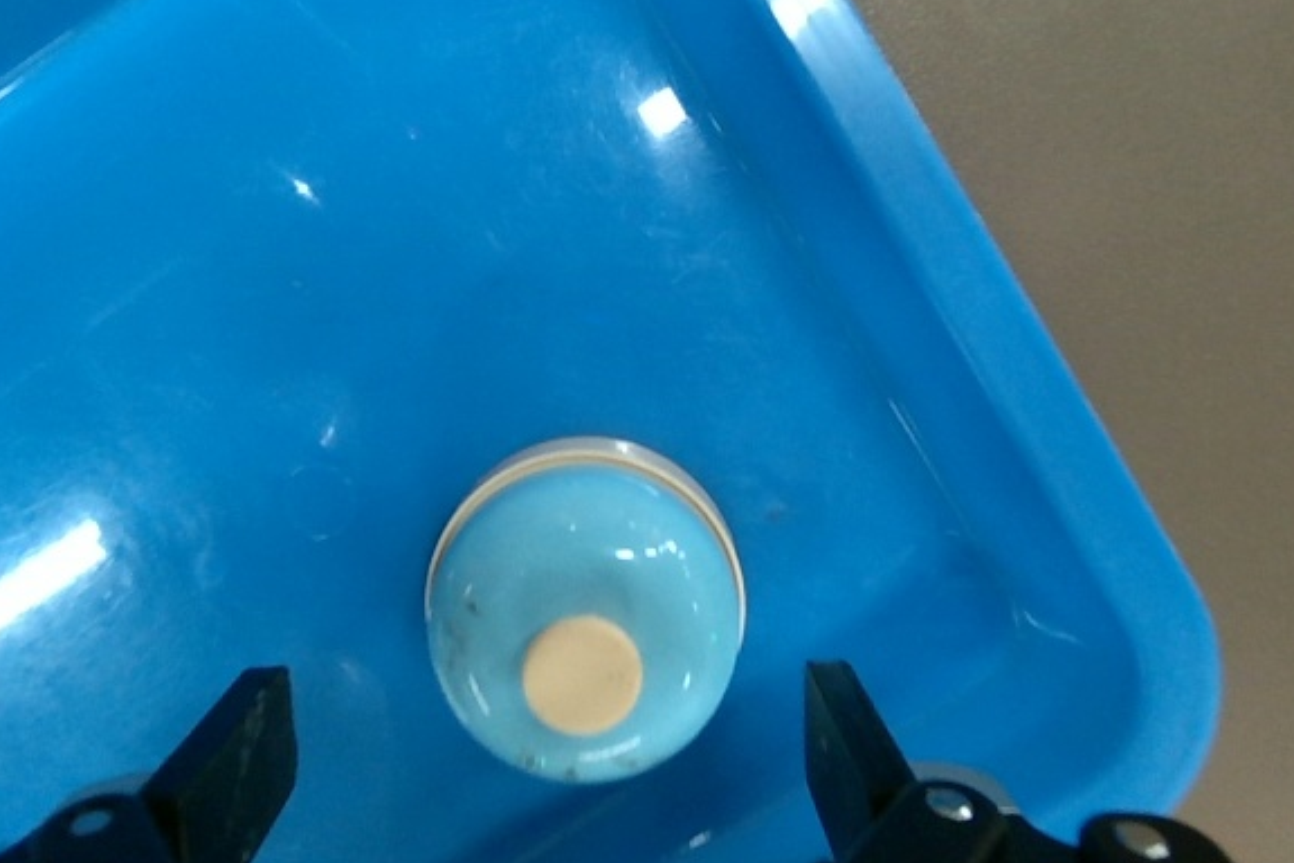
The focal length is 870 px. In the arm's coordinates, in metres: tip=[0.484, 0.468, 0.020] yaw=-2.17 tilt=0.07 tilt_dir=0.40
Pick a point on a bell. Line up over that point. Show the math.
Bell: at (585, 610)
Spot straight below the gripper: (547, 679)
Offset right in the picture ~ 0.009 m
Offset up in the picture ~ 0.018 m
Picture right, in the arm's axes = (cos(yaw), sin(yaw)) = (cos(-2.17), sin(-2.17)) = (-0.564, -0.826)
Picture up, in the arm's axes = (-sin(yaw), cos(yaw)) = (0.826, -0.564)
Move = offset right * picture right + offset up * picture up = 0.009 * (-0.564, -0.826) + 0.018 * (0.826, -0.564) = (0.010, -0.018) m
New position = tip + move = (0.484, 0.468) + (0.010, -0.018) = (0.494, 0.450) m
Length of the move = sqrt(0.010**2 + (-0.018)**2) = 0.021 m
Lined up already (within 0.02 m)? 0.021 >= 0.02, so no
